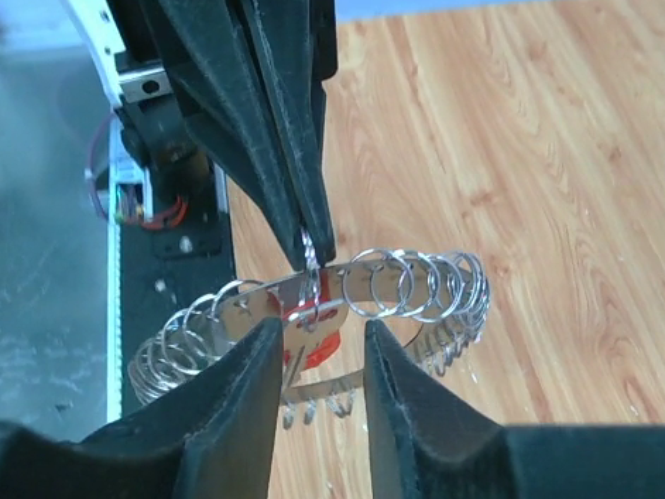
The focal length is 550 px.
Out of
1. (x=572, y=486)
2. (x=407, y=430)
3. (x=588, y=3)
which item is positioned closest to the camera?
(x=572, y=486)

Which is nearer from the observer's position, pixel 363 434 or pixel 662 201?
pixel 363 434

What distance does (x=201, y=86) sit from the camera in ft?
0.576

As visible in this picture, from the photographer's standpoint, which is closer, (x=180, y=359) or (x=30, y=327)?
(x=180, y=359)

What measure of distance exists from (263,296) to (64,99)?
25.53 inches

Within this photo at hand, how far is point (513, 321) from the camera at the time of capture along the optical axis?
550mm

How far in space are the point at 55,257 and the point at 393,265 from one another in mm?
517

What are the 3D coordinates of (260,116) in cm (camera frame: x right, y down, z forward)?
(-2.0, -3.6, 15.2)

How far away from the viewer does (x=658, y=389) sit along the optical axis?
515 millimetres

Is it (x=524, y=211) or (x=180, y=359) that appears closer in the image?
(x=180, y=359)

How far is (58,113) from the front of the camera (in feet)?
2.249

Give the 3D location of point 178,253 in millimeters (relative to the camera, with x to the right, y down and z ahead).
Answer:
(-161, 5, 578)

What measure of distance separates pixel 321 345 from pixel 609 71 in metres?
0.718

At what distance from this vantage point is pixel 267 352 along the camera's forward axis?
0.388ft

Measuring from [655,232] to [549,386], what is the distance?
23.1cm

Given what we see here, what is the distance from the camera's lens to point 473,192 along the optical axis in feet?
2.059

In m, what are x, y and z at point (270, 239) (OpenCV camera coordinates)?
(-0.067, -0.010, 0.596)

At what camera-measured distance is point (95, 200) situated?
618mm

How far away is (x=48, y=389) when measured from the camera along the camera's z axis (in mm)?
514

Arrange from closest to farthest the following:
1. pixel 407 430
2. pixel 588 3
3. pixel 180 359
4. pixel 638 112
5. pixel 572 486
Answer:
pixel 572 486 → pixel 407 430 → pixel 180 359 → pixel 638 112 → pixel 588 3

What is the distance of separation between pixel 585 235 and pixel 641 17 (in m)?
0.401

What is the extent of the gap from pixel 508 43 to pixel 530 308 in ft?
1.299

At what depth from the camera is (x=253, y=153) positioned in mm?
154
